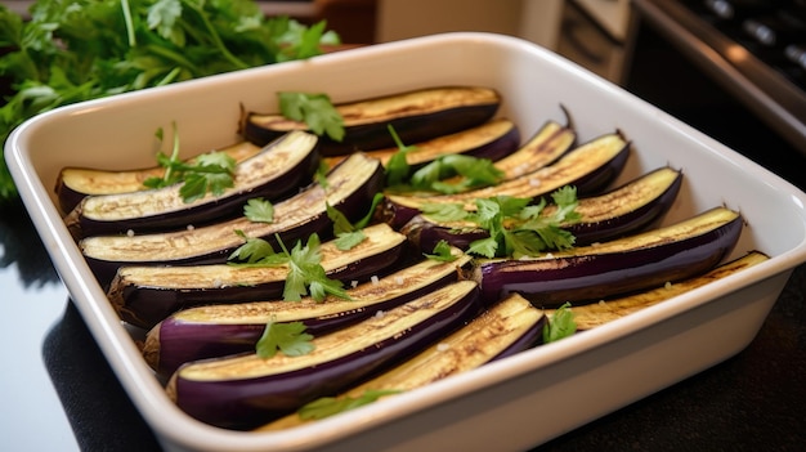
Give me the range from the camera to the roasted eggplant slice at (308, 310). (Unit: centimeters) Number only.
57.4
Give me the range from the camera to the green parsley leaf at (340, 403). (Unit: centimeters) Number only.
52.7
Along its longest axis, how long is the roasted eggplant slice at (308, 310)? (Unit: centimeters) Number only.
14.3
